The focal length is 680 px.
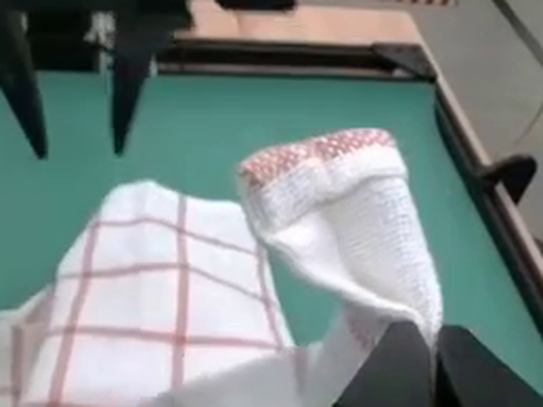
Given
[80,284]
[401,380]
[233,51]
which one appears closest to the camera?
[401,380]

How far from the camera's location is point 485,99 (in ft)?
7.590

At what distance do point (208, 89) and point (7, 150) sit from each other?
0.644 feet

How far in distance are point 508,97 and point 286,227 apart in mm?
2397

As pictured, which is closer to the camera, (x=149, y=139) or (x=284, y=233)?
(x=284, y=233)

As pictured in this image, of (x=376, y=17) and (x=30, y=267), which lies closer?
(x=30, y=267)

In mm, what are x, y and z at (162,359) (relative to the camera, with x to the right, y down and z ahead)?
(-69, 100, 443)

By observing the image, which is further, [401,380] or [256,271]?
[256,271]

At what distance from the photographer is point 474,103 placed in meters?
2.288

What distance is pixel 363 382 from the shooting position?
0.080 metres

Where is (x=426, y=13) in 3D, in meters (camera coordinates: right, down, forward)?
(0.606, -0.736, 2.629)

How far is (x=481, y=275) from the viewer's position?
0.577 meters

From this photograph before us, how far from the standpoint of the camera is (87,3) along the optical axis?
25.7 cm

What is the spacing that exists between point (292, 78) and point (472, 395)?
2.197ft

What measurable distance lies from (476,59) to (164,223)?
2186mm

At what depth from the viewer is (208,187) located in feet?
1.972

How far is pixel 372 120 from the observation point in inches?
27.57

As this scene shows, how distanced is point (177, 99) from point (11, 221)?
0.663 feet

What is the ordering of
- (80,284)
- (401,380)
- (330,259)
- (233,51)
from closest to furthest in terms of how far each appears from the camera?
(401,380) → (330,259) → (80,284) → (233,51)

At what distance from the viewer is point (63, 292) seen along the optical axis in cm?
47.4

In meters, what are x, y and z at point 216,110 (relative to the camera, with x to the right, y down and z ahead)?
(-0.050, -0.090, 0.675)

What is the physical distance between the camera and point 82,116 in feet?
2.112

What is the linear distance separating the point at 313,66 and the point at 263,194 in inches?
25.03
